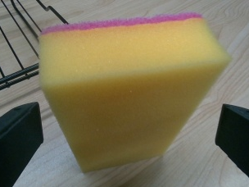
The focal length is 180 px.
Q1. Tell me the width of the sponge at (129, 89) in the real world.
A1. Best guess: 6.6 centimetres.

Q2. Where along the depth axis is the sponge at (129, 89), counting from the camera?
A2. About 6.4 centimetres.

